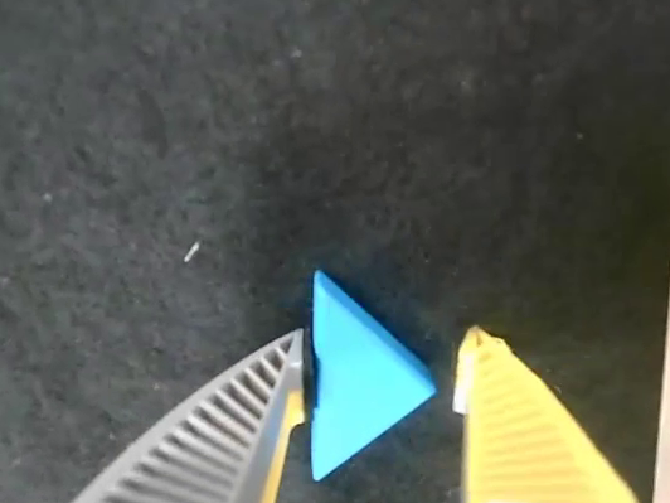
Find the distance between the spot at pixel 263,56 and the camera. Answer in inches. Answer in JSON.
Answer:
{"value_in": 3.5}
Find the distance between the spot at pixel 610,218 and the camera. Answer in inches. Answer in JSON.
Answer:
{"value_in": 3.9}
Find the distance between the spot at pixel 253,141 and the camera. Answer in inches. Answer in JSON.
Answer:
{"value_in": 3.7}
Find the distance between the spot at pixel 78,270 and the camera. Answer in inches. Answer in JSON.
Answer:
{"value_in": 4.1}
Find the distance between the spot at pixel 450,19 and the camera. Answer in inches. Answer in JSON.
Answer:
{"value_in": 3.4}
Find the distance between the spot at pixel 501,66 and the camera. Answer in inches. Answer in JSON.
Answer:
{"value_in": 3.5}
